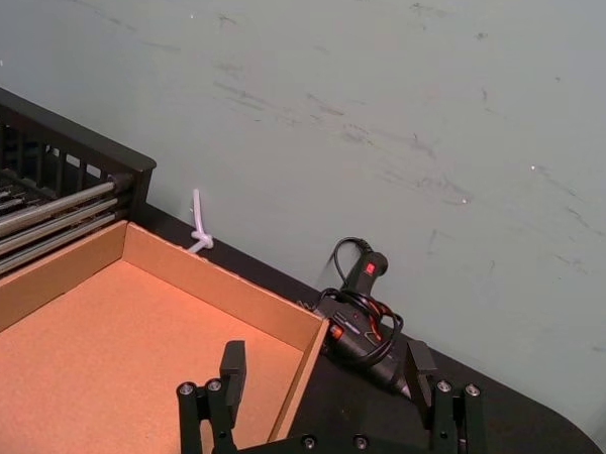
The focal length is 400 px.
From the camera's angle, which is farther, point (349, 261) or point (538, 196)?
point (349, 261)

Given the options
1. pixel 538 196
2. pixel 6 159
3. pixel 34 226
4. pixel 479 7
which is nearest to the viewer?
pixel 34 226

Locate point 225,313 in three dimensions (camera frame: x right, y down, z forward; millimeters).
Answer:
(-67, 76, 348)

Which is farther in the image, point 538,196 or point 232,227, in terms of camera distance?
point 232,227

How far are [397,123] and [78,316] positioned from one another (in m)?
0.30

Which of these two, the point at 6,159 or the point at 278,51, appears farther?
the point at 6,159

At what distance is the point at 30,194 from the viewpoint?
381 millimetres

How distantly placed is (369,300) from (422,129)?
0.523 ft

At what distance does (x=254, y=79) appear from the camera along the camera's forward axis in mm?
386

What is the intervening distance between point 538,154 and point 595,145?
4.1 cm

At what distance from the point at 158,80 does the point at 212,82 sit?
0.07m

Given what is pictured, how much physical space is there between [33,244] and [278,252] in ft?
0.75

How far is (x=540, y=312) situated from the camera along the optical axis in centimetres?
37.1

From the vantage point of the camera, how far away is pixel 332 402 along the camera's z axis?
0.30 metres

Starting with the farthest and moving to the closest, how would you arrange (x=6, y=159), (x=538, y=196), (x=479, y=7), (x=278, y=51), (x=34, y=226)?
1. (x=6, y=159)
2. (x=278, y=51)
3. (x=538, y=196)
4. (x=479, y=7)
5. (x=34, y=226)

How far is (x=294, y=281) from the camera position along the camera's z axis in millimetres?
429

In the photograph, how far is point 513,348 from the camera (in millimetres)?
390

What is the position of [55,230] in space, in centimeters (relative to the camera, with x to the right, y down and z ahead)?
(-17.5, 0.3, 28.3)

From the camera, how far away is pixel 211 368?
291 mm

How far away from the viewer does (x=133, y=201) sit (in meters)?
0.35

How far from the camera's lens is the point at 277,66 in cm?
37.5

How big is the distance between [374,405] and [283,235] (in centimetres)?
19.4

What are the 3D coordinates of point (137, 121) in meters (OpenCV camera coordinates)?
(-0.183, -0.117, 0.445)
